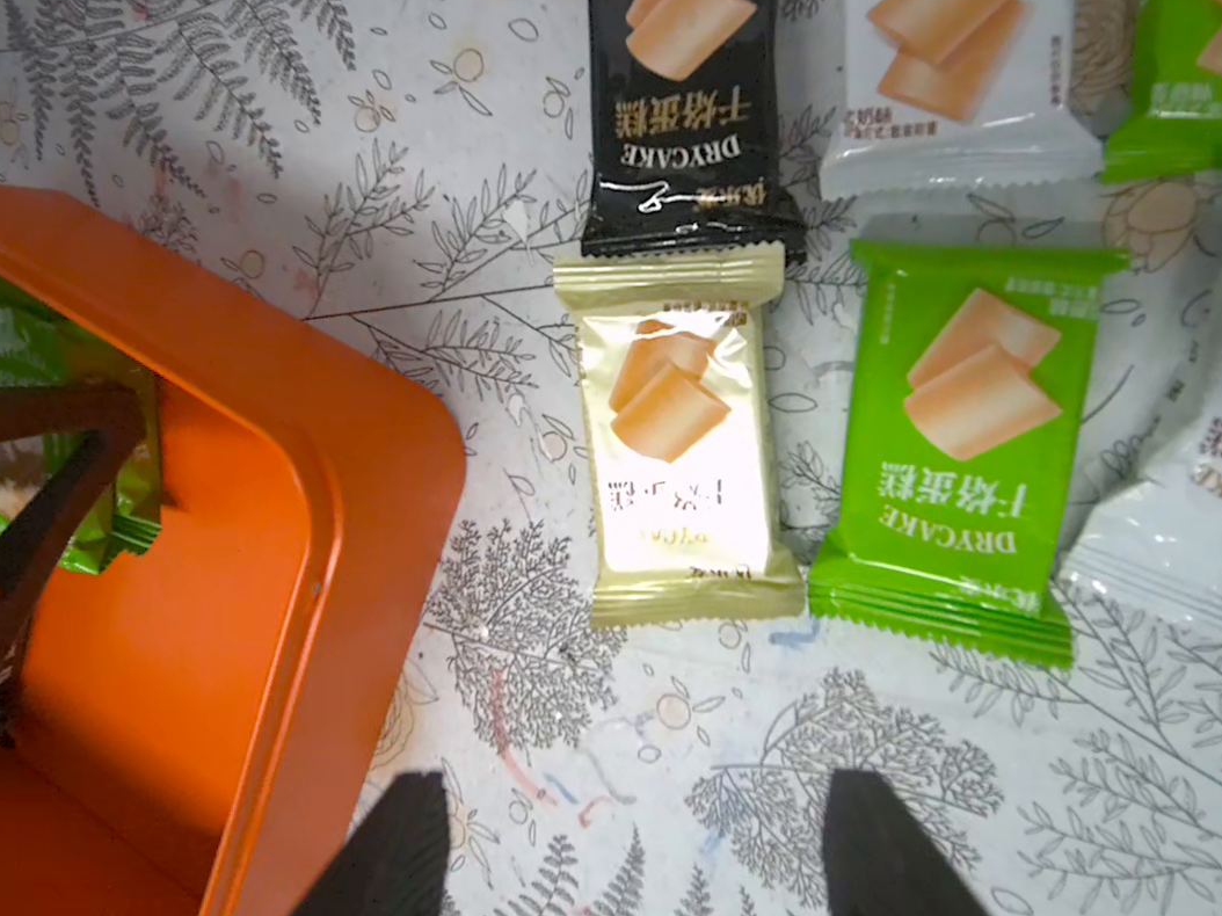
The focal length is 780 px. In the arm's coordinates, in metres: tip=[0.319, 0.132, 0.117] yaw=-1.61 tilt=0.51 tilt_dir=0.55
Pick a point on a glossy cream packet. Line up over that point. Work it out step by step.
Glossy cream packet: pixel (696, 555)
Spot straight below the gripper: (754, 589)
Offset right in the image ≈ -0.013 m
Offset up in the image ≈ 0.006 m
Image right, in the arm's axes = (cos(yaw), sin(yaw)) = (cos(-1.61), sin(-1.61)) = (-0.039, -0.999)
Image up, in the arm's axes = (-sin(yaw), cos(yaw)) = (0.999, -0.039)
Move = offset right × image right + offset up × image up = -0.013 × (-0.039, -0.999) + 0.006 × (0.999, -0.039) = (0.007, 0.013) m
Goal = tip + move = (0.319, 0.132) + (0.007, 0.013) = (0.326, 0.145) m
Length of the move = √(0.007² + 0.013²) = 0.015 m
Lined up to begin with (within 0.02 m)? 0.015 < 0.02, so yes
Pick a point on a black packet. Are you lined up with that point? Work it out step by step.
Black packet: pixel (688, 188)
Spot straight below the gripper: (754, 589)
Offset right in the image ≈ -0.014 m
Offset up in the image ≈ 0.086 m
Image right, in the arm's axes = (cos(yaw), sin(yaw)) = (cos(-1.61), sin(-1.61)) = (-0.039, -0.999)
Image up, in the arm's axes = (-sin(yaw), cos(yaw)) = (0.999, -0.039)
Move = offset right × image right + offset up × image up = -0.014 × (-0.039, -0.999) + 0.086 × (0.999, -0.039) = (0.086, 0.011) m
Goal = tip + move = (0.319, 0.132) + (0.086, 0.011) = (0.405, 0.143) m
Length of the move = √(0.086² + 0.011²) = 0.087 m
Lined up (within 0.02 m)? 0.087 ≥ 0.02, so no
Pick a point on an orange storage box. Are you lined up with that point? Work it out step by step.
Orange storage box: pixel (93, 870)
Spot straight below the gripper: (754, 589)
Offset right in the image ≈ -0.213 m
Offset up in the image ≈ -0.108 m
Image right, in the arm's axes = (cos(yaw), sin(yaw)) = (cos(-1.61), sin(-1.61)) = (-0.039, -0.999)
Image up, in the arm's axes = (-sin(yaw), cos(yaw)) = (0.999, -0.039)
Move = offset right × image right + offset up × image up = -0.213 × (-0.039, -0.999) + (-0.108) × (0.999, -0.039) = (-0.100, 0.217) m
Goal = tip + move = (0.319, 0.132) + (-0.100, 0.217) = (0.219, 0.349) m
Length of the move = √((-0.100)² + 0.217²) = 0.239 m
Lined up (within 0.02 m)? 0.239 ≥ 0.02, so no
